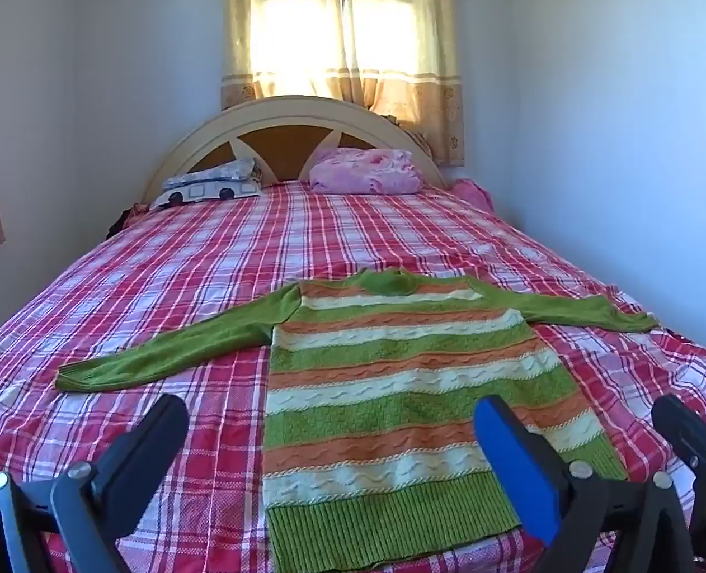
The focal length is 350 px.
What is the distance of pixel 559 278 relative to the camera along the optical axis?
71.0 cm

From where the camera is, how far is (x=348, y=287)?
65.3 centimetres

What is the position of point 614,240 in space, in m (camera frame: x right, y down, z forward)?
(1.360, -0.247, 1.376)

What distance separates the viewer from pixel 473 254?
0.83 meters

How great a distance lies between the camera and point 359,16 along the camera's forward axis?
158.1 centimetres

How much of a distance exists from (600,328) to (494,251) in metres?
0.40

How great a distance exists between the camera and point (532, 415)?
340 millimetres

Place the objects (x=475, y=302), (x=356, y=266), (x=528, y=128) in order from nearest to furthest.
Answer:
(x=475, y=302), (x=356, y=266), (x=528, y=128)

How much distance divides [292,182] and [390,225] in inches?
40.53

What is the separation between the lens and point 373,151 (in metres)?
1.68

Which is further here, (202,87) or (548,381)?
(202,87)

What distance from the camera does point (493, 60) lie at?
1787mm

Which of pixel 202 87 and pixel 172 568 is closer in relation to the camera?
pixel 172 568

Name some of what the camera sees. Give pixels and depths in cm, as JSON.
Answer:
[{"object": "striped sweater", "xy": [395, 398], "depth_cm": 36.3}, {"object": "pillows", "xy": [367, 172], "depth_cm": 158.5}, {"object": "headboard", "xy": [287, 141], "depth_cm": 181.8}, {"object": "plaid bed", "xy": [170, 264], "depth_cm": 79.0}]

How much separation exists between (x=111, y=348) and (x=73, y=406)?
0.475ft

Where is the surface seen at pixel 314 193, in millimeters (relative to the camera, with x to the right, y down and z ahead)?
(-180, -440, 1569)

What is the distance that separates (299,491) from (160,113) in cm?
218.0

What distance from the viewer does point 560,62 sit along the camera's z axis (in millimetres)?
1417
